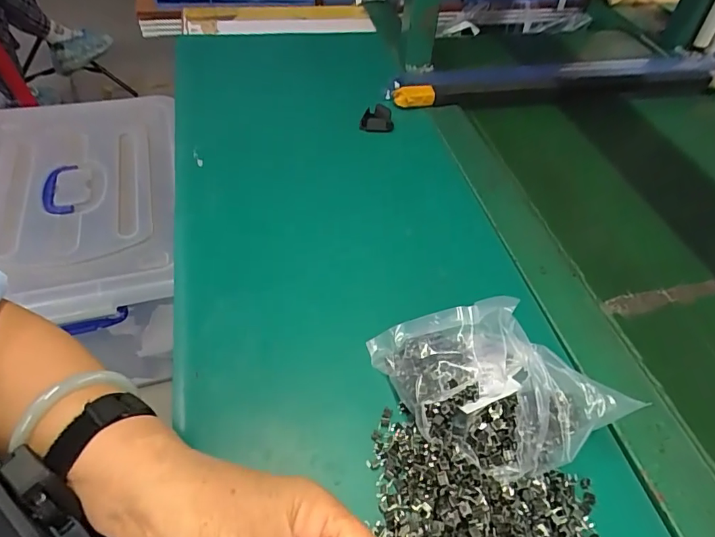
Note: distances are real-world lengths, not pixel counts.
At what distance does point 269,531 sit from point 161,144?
1.194 m

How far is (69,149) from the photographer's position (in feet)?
3.488

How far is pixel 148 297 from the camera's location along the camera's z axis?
32.37 inches

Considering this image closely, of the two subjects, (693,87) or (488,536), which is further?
(693,87)

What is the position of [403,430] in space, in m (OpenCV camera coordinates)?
(0.032, 0.111, 0.321)

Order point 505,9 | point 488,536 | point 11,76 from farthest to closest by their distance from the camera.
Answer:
point 11,76, point 505,9, point 488,536

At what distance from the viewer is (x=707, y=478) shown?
316 mm

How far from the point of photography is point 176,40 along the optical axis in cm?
73.0

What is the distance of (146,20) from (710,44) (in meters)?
0.889

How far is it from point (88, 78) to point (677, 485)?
2.290 m

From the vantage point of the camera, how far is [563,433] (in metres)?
0.311

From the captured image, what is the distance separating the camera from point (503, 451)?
30.4 cm

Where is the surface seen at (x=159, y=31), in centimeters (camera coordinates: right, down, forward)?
(-30.9, -37.1, 73.2)

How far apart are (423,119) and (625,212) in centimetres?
50.9

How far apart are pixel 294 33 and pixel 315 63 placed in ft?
0.374

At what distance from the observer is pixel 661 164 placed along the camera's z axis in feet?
2.597

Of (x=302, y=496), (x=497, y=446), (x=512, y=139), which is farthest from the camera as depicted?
(x=512, y=139)

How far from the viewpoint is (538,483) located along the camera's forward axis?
302 mm

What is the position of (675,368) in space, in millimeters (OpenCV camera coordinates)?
(267, 84, 393)

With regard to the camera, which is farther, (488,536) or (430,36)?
(430,36)

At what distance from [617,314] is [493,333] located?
0.169 m

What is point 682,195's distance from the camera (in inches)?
32.68

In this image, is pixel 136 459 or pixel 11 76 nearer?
pixel 136 459
